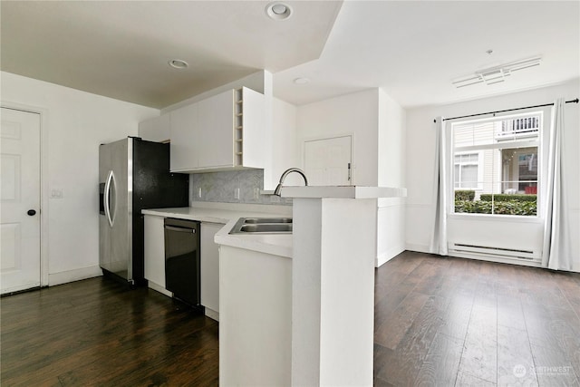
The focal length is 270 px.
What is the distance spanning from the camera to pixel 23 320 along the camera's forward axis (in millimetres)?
2352

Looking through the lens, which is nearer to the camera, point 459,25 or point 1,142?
point 459,25

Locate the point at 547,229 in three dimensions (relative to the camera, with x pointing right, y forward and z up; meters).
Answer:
(3.65, 3.78, -0.51)

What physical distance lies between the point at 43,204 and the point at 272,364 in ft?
12.1

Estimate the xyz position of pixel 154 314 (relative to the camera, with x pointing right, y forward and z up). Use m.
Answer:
(-1.24, 2.44, -1.11)

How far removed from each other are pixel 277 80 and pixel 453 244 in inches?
156

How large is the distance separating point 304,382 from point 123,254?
120 inches

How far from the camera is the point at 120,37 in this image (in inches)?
92.7

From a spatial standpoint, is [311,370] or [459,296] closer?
[311,370]

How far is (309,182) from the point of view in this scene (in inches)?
185

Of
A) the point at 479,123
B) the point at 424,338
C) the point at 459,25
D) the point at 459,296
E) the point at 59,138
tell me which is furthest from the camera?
the point at 479,123

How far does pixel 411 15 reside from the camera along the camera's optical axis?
7.27 feet

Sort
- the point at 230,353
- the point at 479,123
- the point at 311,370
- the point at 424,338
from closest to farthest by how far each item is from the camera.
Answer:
the point at 311,370 < the point at 230,353 < the point at 424,338 < the point at 479,123

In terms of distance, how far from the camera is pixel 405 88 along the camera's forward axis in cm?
390

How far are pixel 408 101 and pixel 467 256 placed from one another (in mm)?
2792

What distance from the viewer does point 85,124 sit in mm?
3547

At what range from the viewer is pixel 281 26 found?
2.22 m

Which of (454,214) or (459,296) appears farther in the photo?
(454,214)

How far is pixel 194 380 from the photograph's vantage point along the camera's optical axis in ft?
5.23

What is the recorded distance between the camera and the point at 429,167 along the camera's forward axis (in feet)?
15.7

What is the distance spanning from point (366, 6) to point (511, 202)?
398 cm

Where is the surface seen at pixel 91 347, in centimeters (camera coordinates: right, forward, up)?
(-144, 193, -112)

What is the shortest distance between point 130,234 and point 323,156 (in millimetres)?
3006
